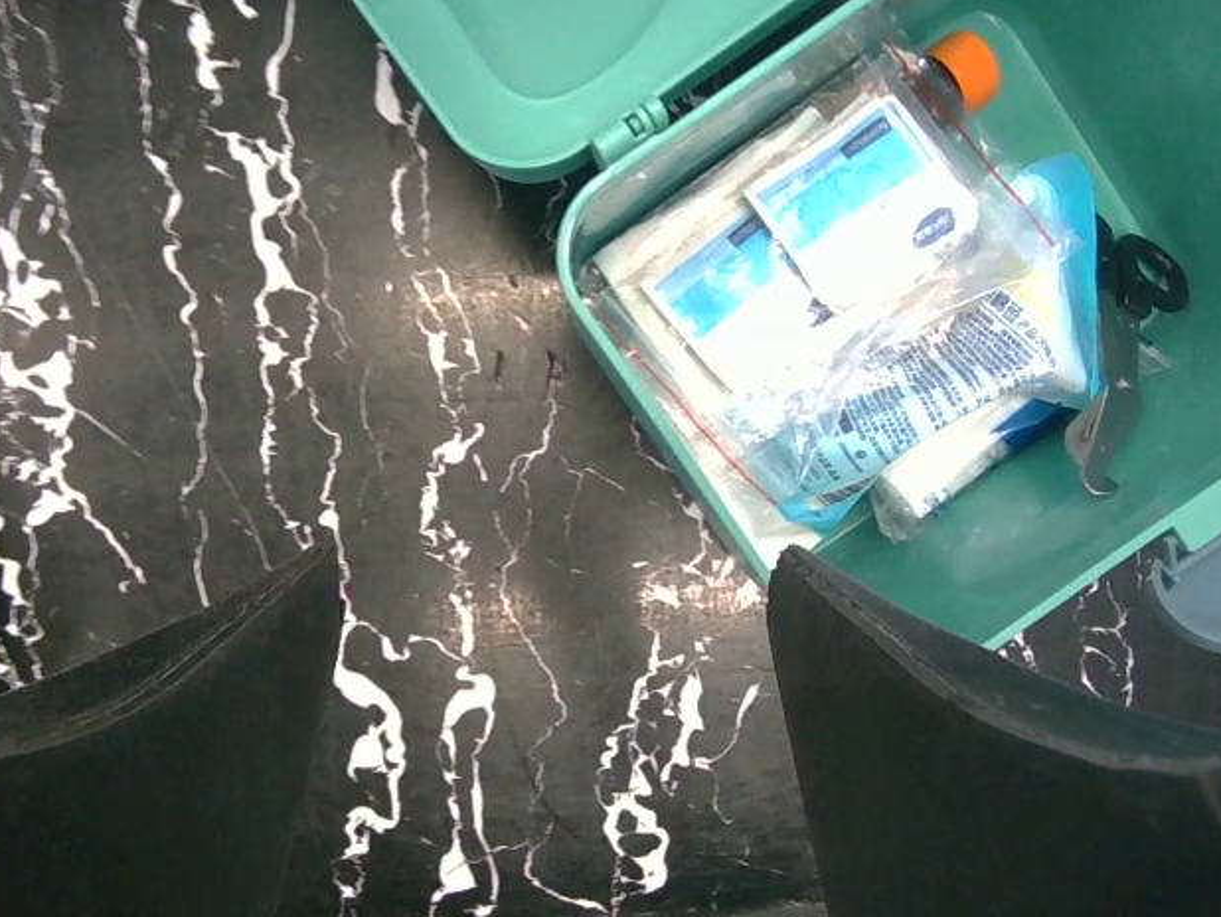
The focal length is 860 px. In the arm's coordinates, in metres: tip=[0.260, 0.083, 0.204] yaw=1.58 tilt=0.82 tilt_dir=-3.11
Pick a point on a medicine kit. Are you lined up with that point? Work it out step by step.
Medicine kit: at (1180, 111)
Spot straight below the gripper: (561, 475)
Offset right in the image ≈ 0.211 m
Offset up in the image ≈ 0.126 m
Image right, in the arm's axes = (cos(yaw), sin(yaw)) = (cos(1.58), sin(1.58)) = (-0.009, 1.000)
Image up, in the arm's axes = (-sin(yaw), cos(yaw)) = (-1.000, -0.009)
Move = offset right * image right + offset up * image up = 0.211 * (-0.009, 1.000) + 0.126 * (-1.000, -0.009) = (-0.128, 0.210) m
New position = tip + move = (0.260, 0.083) + (-0.128, 0.210) = (0.132, 0.293) m
Length of the move = sqrt((-0.128)^2 + 0.210^2) = 0.246 m
Lined up (within 0.02 m)? 0.246 >= 0.02, so no
